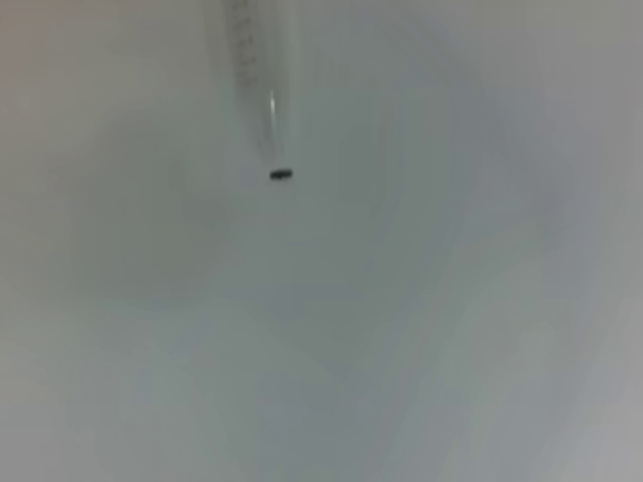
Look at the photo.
Q1. Tell me the distance from the camera to the spot at <581, 226>. I need it in millimetres. No need to be exact. Write numbers in words.
A1. three hundred sixty-one millimetres

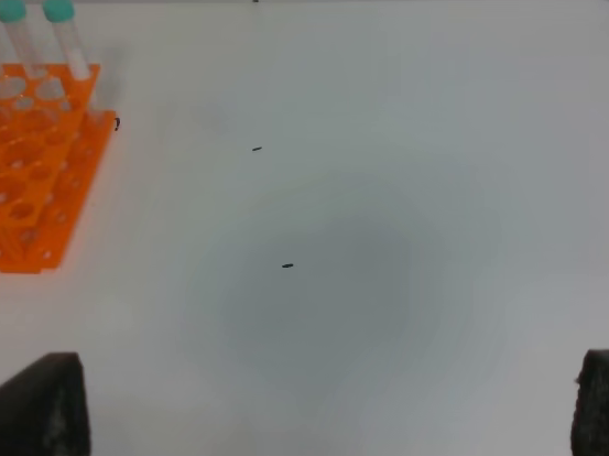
Q2. Tell me the distance from the camera to the spot at <149, 26>. I need it in millimetres. No need to be exact. Write numbers in words.
A2. six hundred sixty-six millimetres

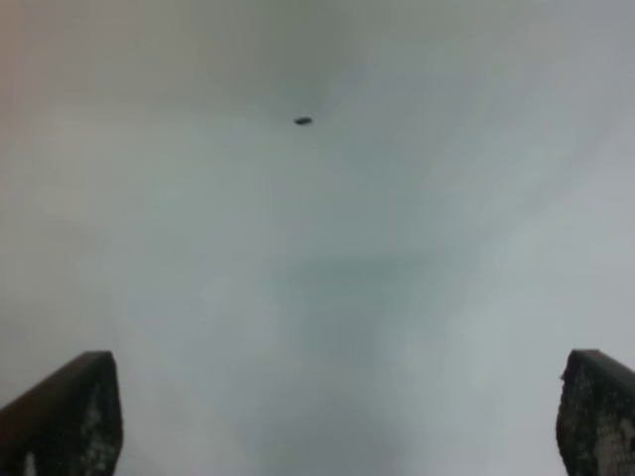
Q3. Tell me the distance from the camera to the spot at <339, 451>. I need it in millimetres. No need to be exact. Write numbers in words.
A3. three hundred forty-one millimetres

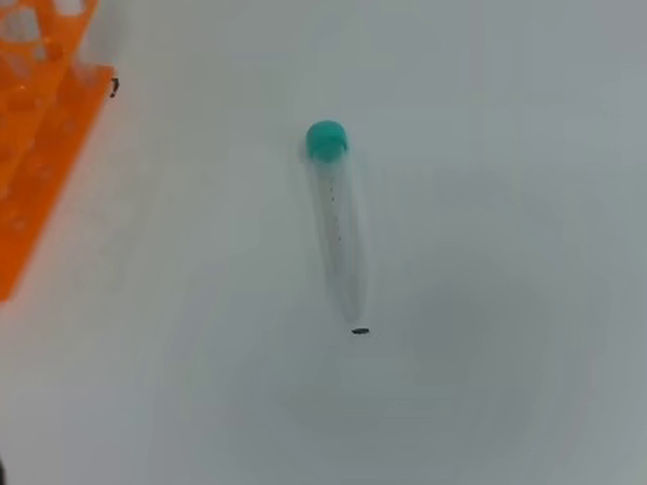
Q4. Tell me the distance from the camera to the spot at <646, 202>. I need it in millimetres. No need to be exact. Write numbers in words.
A4. five hundred thirty-one millimetres

